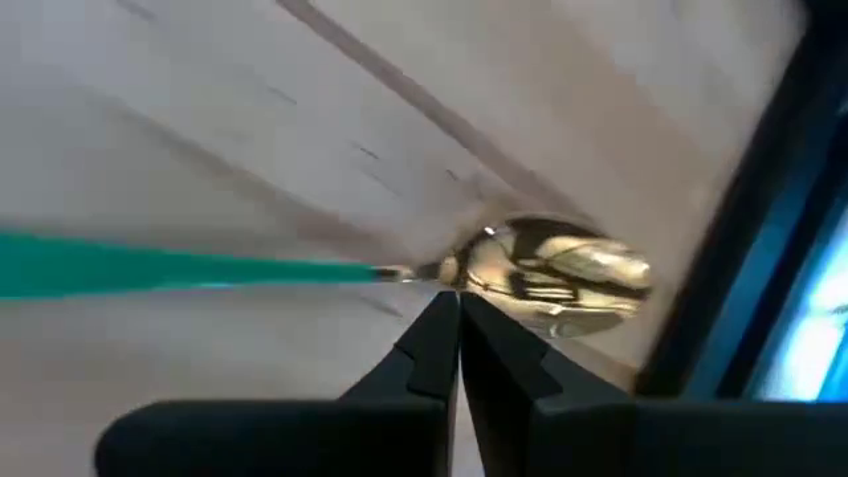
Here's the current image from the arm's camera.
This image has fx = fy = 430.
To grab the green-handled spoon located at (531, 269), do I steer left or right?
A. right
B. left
A.
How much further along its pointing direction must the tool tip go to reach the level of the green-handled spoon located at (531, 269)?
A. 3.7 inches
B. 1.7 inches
B.
